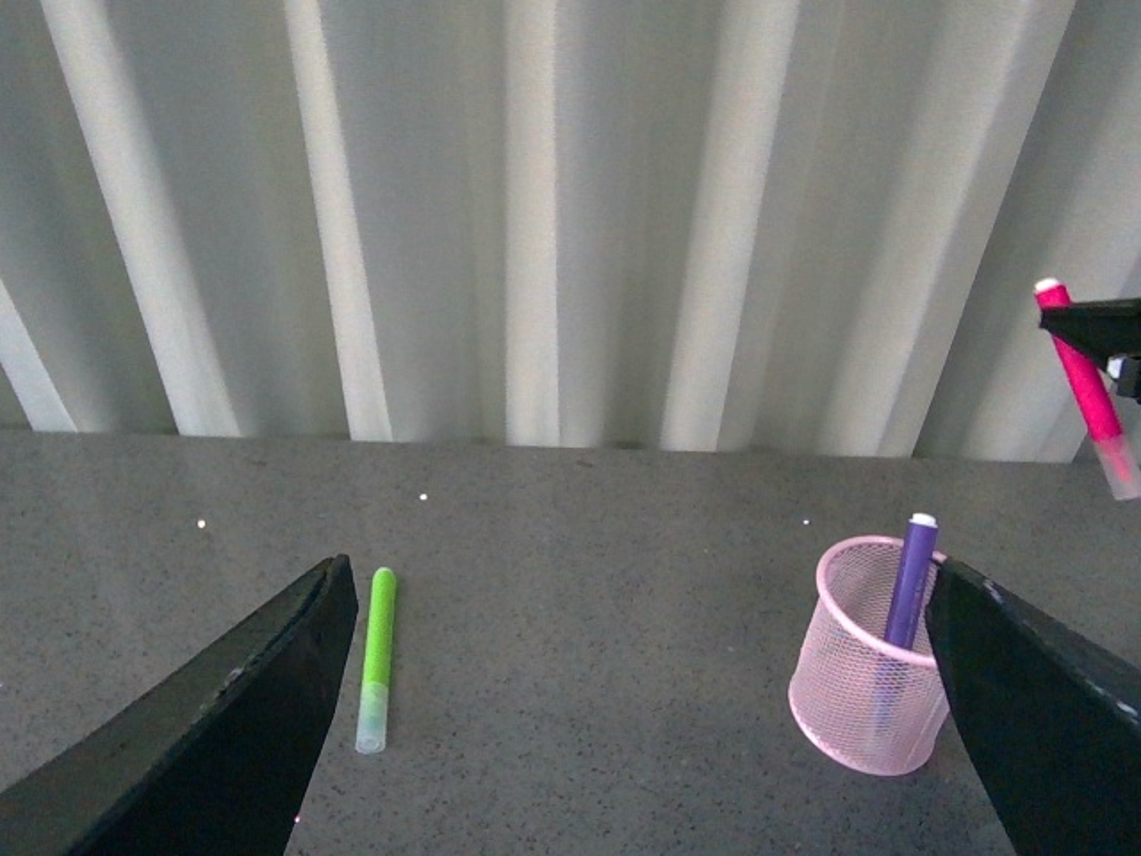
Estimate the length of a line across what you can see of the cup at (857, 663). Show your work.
Physical size ≈ 12.6 cm
Endpoints: (827, 552), (887, 774)
Apparent size = √((887 - 827)² + (774 - 552)²) = 230 px
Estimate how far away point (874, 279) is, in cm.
59.9
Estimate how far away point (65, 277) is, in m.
0.591
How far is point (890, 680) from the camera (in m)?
0.343
